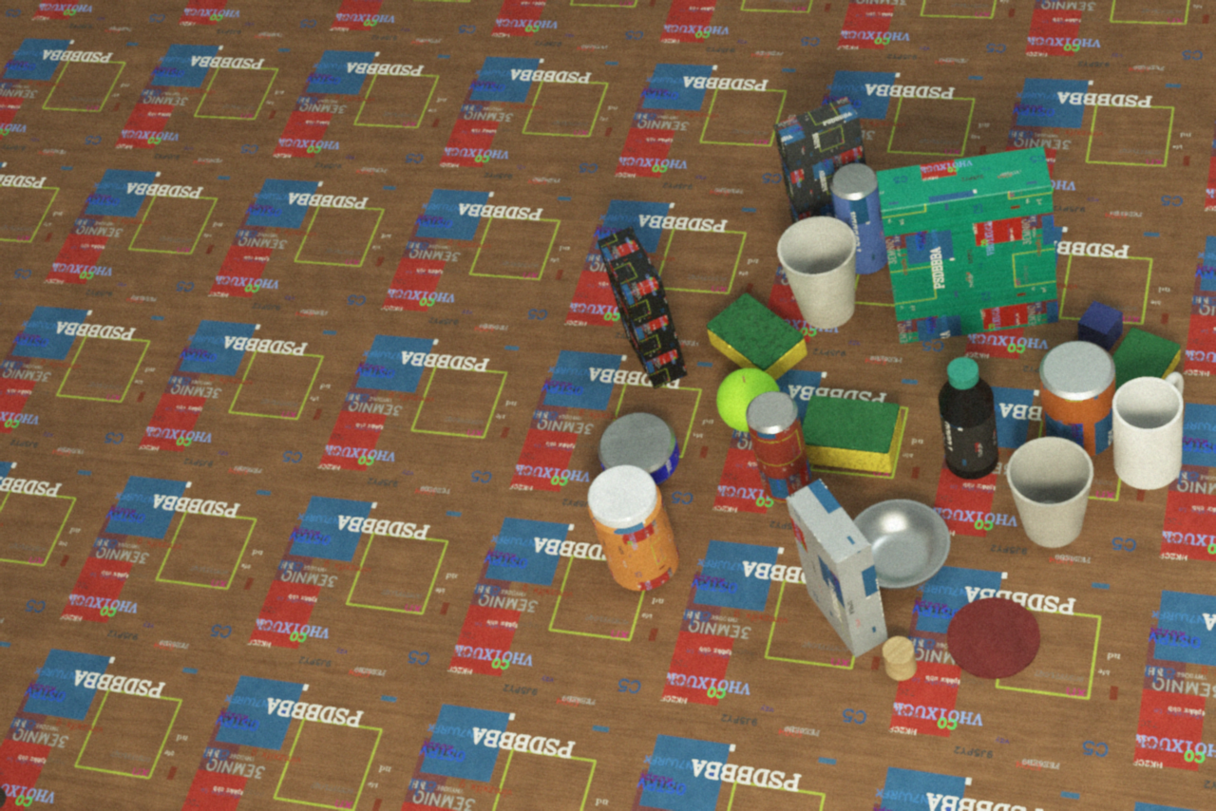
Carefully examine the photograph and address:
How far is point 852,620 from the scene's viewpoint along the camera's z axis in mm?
2041

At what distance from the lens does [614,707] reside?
211.4 cm

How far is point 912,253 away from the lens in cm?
219.7

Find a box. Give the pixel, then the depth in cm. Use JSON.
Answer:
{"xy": [642, 307], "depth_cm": 224.0}

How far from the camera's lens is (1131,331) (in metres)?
2.233

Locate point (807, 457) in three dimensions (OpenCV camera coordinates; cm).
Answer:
(20.6, 5.4, 218.7)

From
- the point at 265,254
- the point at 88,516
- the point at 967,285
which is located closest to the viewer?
the point at 967,285

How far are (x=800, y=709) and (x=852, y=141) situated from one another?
64.8 centimetres

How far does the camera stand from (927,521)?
2.149 meters

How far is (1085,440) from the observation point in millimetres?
2151

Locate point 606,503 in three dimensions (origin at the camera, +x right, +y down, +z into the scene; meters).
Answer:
(-0.001, 0.098, 2.103)

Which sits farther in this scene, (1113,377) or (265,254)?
(265,254)

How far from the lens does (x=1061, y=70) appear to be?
98.99 inches

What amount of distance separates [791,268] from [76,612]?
87.2 cm

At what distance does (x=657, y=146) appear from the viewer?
2571 millimetres

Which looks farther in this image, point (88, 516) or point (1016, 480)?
point (88, 516)

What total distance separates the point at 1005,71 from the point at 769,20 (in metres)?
0.315

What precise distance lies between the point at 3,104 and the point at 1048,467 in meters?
1.536
